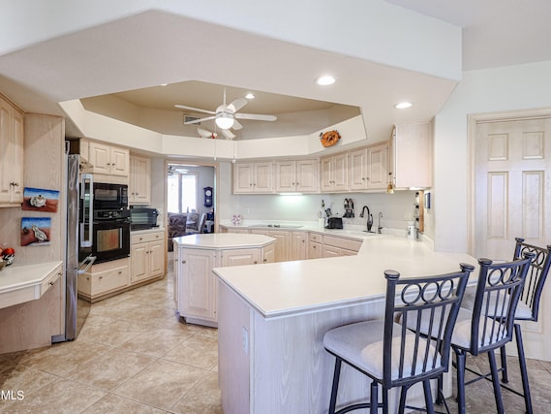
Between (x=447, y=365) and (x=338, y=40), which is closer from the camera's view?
(x=447, y=365)

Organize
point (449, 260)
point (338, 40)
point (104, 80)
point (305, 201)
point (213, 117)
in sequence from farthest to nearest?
point (305, 201) > point (213, 117) > point (449, 260) > point (104, 80) > point (338, 40)

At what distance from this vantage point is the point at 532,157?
2.62m

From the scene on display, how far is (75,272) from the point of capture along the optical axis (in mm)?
2780

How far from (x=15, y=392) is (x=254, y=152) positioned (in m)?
4.19

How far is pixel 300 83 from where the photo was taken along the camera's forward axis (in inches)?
79.1

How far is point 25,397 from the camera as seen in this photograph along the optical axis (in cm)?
195

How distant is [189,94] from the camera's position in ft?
15.0

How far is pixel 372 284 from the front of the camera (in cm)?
158

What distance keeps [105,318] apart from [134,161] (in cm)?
243

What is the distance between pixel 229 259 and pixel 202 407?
1.37 meters

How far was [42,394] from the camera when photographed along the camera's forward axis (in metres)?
1.99

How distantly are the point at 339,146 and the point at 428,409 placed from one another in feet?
11.1

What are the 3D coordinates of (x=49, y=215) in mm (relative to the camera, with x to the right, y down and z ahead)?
(-2144, 82, 2622)

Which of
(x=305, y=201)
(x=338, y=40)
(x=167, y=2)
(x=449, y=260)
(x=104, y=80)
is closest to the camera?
(x=167, y=2)

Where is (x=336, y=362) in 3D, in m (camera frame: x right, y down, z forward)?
(0.31, 0.78, 1.45)

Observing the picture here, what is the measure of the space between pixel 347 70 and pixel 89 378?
2937mm

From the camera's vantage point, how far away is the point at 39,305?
2.60 metres

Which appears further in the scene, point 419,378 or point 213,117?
point 213,117

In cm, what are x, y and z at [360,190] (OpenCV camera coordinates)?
(121, -24, 414)

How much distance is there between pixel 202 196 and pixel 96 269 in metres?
6.56

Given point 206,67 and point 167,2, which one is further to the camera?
point 206,67

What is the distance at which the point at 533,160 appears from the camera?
262 cm
